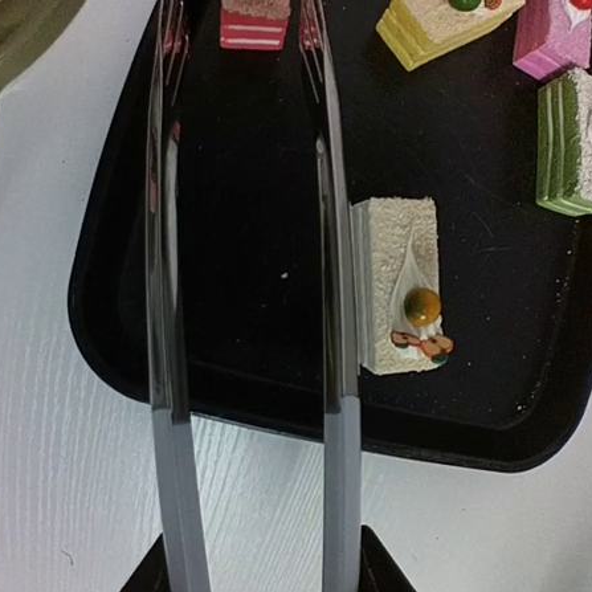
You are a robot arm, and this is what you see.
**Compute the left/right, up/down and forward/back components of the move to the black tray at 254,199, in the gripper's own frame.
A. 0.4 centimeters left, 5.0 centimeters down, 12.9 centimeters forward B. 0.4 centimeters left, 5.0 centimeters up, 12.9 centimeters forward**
B

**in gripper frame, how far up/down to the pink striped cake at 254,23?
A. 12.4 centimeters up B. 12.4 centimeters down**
A

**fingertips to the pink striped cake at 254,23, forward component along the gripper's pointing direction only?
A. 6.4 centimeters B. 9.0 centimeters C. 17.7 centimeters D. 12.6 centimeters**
D

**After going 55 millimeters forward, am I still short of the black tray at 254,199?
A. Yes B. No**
A

